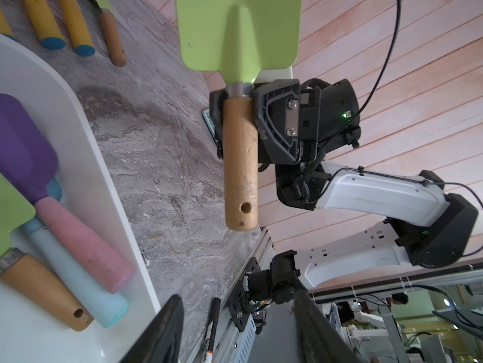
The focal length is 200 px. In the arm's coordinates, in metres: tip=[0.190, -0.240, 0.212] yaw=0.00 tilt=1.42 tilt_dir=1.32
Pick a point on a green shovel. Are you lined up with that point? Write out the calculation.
Green shovel: at (241, 163)
Spot straight below the gripper: (39, 348)
Gap right in the picture ≈ -0.020 m, ignoring height (the point only appears right of the landing spot because of the viewpoint)
Gap up in the picture ≈ 0.065 m
Picture right, in the arm's axes = (cos(yaw), sin(yaw)) = (cos(0.00), sin(0.00)) = (1.000, 0.000)
Picture up, in the arm's axes = (-sin(yaw), cos(yaw)) = (0.000, 1.000)
Move = gap right · picture right + gap up · picture up = -0.020 · (1.000, 0.000) + 0.065 · (0.000, 1.000) = (-0.020, 0.065) m
New position = tip + move = (0.190, -0.240) + (-0.020, 0.065) = (0.170, -0.175) m
Distance to move = √((-0.020)² + 0.065²) = 0.068 m
Lined up (within 0.02 m)? 0.068 ≥ 0.02, so no
